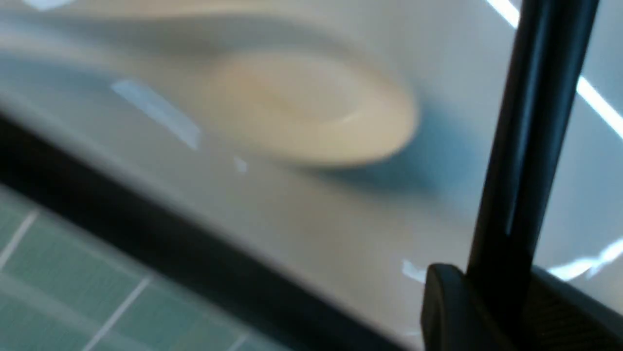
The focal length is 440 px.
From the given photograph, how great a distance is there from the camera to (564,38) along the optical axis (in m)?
0.094

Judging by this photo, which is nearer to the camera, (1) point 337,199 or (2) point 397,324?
(1) point 337,199

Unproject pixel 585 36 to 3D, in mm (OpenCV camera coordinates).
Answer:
(57, -32, 96)

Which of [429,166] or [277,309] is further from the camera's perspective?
[277,309]

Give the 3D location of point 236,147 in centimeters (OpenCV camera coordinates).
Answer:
(-2.7, -1.1, 14.0)

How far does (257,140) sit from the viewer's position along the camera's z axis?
140 millimetres

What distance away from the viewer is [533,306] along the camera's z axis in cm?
9.4

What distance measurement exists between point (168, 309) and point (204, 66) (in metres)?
0.099

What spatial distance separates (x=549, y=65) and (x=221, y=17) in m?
0.084

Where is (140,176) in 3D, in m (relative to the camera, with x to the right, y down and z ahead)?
(-0.059, -0.002, 0.145)

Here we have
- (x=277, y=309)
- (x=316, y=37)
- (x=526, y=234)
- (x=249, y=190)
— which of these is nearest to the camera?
(x=526, y=234)

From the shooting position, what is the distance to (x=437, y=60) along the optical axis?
0.421ft

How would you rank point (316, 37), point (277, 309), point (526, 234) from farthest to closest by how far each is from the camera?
point (277, 309) > point (316, 37) > point (526, 234)

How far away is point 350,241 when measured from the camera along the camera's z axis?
0.156 m

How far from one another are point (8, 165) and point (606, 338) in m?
0.171

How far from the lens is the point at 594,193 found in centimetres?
14.7

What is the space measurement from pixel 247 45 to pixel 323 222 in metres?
0.063

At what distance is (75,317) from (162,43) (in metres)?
0.119

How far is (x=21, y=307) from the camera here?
0.175 m

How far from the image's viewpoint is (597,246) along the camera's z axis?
157mm

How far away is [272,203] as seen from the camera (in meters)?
0.148

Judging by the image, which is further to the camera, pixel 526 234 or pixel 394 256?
pixel 394 256

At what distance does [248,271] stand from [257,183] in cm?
3.7
